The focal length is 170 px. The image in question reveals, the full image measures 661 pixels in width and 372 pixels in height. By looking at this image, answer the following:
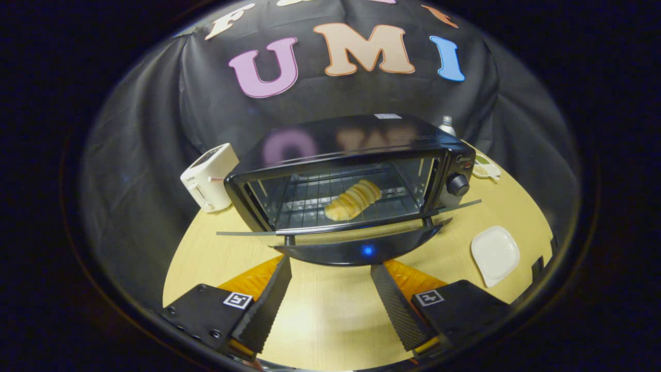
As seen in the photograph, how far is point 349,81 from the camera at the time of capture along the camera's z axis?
19.09 inches

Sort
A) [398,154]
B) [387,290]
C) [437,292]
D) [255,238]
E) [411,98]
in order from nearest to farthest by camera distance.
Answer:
1. [437,292]
2. [387,290]
3. [398,154]
4. [255,238]
5. [411,98]

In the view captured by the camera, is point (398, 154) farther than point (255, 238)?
No

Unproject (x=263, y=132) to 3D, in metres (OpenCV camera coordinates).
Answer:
(-0.296, -0.290, 0.627)

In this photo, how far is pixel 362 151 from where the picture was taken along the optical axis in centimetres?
18.5

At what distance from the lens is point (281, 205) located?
302 millimetres

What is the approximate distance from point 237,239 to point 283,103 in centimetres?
56.0

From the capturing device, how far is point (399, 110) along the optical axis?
1.831 ft

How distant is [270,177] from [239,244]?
24.9cm

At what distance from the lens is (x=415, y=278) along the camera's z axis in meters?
0.091

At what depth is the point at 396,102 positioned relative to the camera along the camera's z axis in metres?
0.533

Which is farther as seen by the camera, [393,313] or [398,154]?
[398,154]

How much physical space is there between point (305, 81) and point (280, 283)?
2.180 ft

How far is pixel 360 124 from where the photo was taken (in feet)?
0.889

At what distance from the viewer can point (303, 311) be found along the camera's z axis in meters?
0.200

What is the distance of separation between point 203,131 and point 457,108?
1197mm

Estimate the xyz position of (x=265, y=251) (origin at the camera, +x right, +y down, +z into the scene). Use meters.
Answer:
(-0.140, 0.137, 0.307)

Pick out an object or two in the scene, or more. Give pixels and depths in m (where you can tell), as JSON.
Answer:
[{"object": "white square plate", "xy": [495, 254]}, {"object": "white pop-up toaster", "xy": [209, 177], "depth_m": 0.318}, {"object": "golden ridged bread roll", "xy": [353, 200]}, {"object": "black toaster oven", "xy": [357, 150], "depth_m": 0.189}, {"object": "small dish", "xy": [485, 170]}, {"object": "pale wooden table", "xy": [320, 309], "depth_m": 0.202}]
